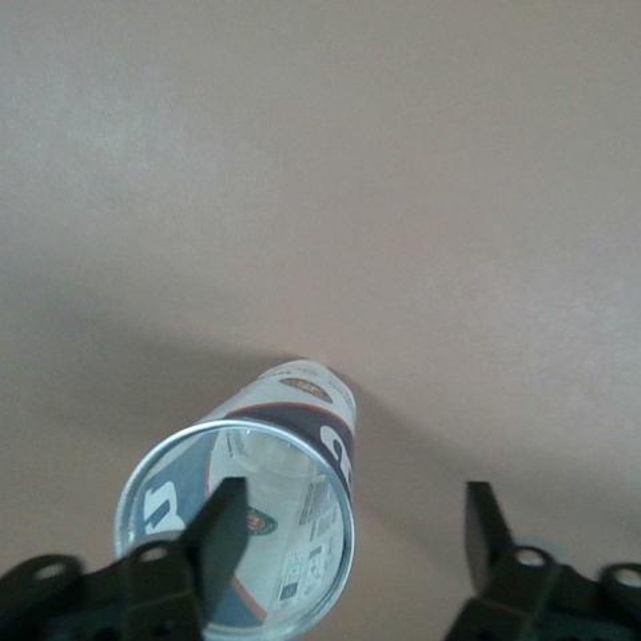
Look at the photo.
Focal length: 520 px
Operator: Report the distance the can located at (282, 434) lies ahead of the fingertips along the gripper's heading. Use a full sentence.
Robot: Moving straight along its axis, the tool tip reaches the level of the can located at (282, 434) after 2.7 centimeters.
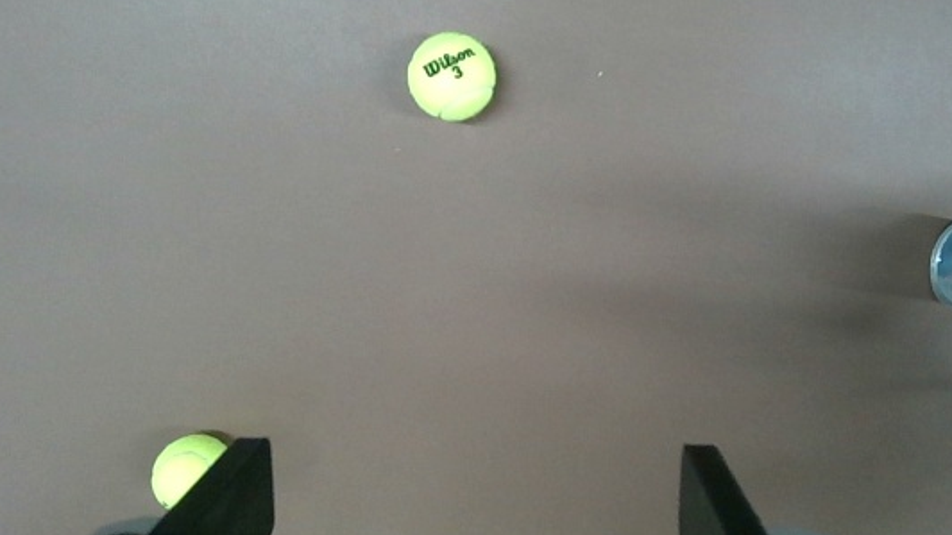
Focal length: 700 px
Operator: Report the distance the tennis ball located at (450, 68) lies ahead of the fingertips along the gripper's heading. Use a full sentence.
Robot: Moving straight along its axis, the tool tip reaches the level of the tennis ball located at (450, 68) after 37.3 centimeters.
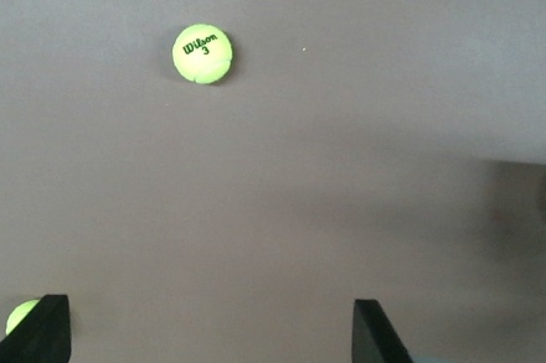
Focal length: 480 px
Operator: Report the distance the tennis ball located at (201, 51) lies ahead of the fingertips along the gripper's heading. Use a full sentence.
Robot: Moving straight along its axis, the tool tip reaches the level of the tennis ball located at (201, 51) after 38.5 centimeters.
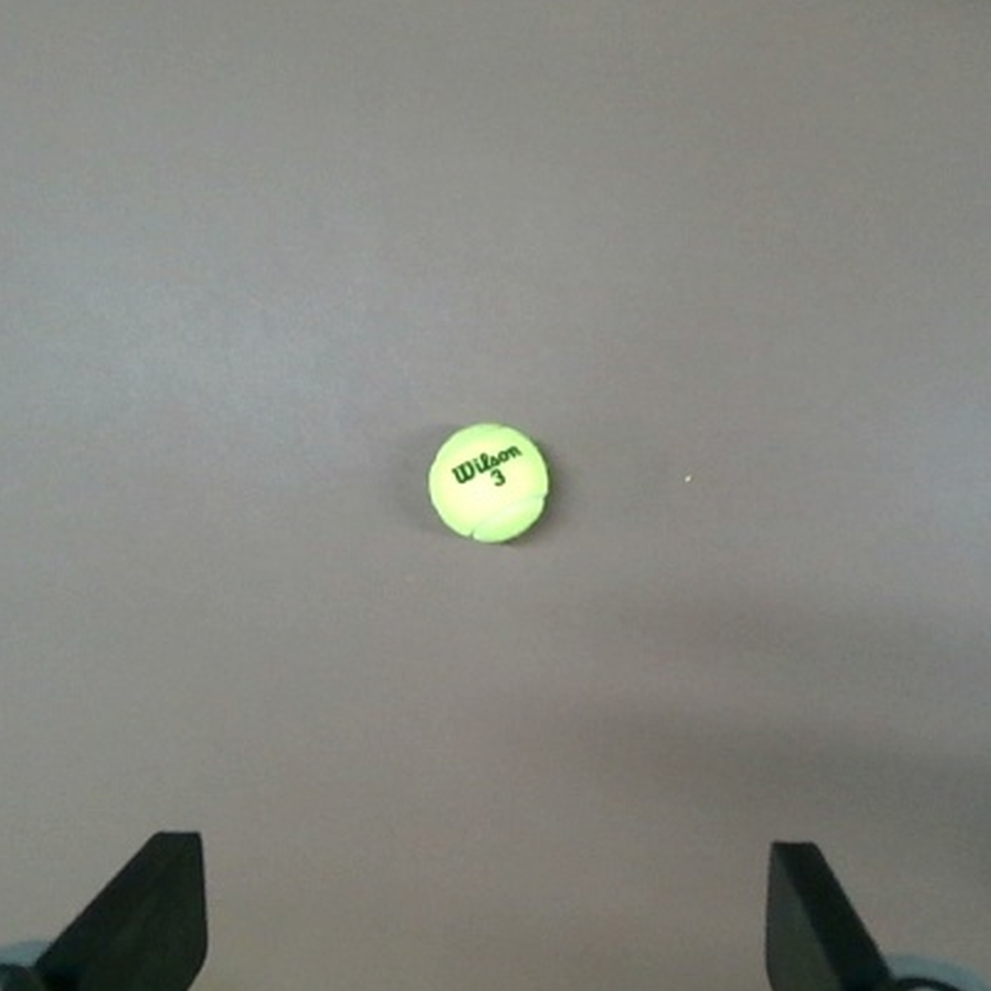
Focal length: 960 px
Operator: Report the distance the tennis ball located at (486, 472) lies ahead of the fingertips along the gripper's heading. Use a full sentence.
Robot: Moving straight along its axis, the tool tip reaches the level of the tennis ball located at (486, 472) after 37.7 centimeters.
